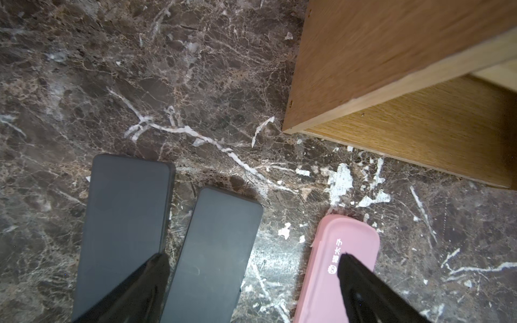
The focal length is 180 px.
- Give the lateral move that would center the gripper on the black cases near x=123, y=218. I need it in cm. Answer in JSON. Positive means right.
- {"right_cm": -11.9}
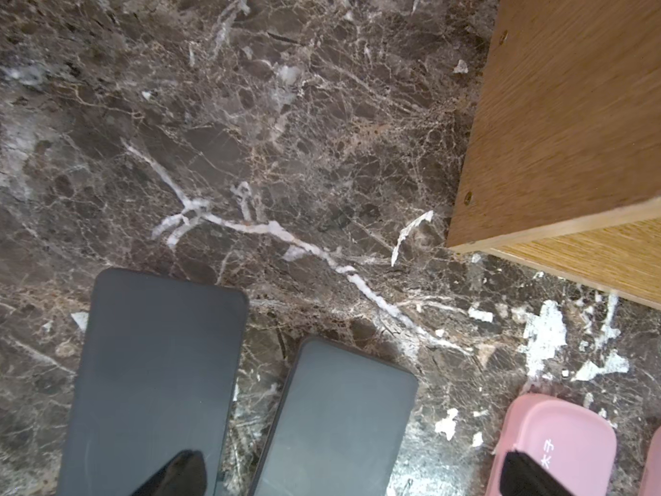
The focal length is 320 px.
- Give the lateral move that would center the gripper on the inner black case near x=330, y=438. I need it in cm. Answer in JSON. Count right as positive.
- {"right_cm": -1.1}
